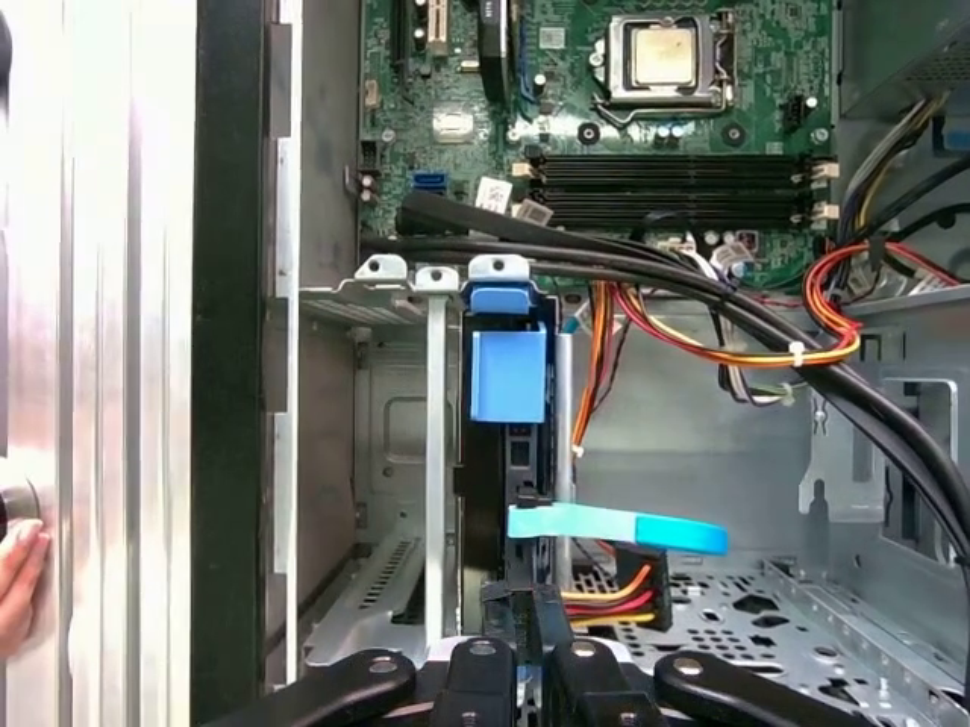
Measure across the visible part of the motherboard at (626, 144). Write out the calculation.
Physical size ≈ 24.4 cm
Opposite edges: (361, 144), (831, 144)
Apparent size = 831 - 361 = 470 px
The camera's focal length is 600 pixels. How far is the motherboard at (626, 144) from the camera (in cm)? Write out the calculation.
Depth = focal length × physical size / apparent size = 600 × 24.4 / 470 = 31.1 cm
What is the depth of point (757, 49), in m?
0.311
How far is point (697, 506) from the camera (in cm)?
32.6
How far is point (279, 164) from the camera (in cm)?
16.5
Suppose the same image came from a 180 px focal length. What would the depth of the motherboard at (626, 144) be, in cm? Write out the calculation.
Depth = focal length × physical size / apparent size = 180 × 24.4 / 470 = 9.3 cm
